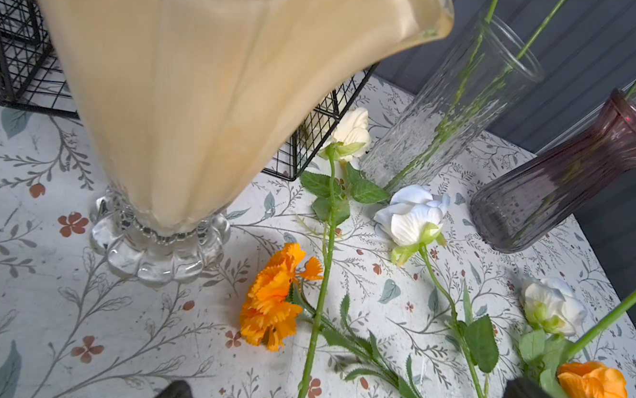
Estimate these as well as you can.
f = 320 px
Checking: how far is point 164,318 from point 98,115? No need to be exact. Answer in a sentence. The actual distance between point 164,318 and point 98,115 is close to 0.14 m.
Checking: how far is point 471,341 from point 452,312? No need to be exact. Answer in a sentence. The actual distance between point 471,341 and point 452,312 is close to 0.03 m.
Checking: how far is point 420,132 from point 91,393? No need to be exact. Answer in a sentence. The actual distance between point 420,132 and point 91,393 is close to 0.32 m.
Find how much deeper point 91,393 is than point 98,115 in this image. No need to be exact. Answer in a sentence. Relative to point 98,115, point 91,393 is further back by 0.06 m.
Quick one: point 452,312 or point 122,80, which is farther out from the camera? Answer in a sentence. Of the pair point 122,80 and point 452,312, the one farther out is point 452,312.
Which is further into the scene, point 164,318 or point 420,132? Answer in a sentence. Between point 164,318 and point 420,132, the greater distance from the camera belongs to point 420,132.
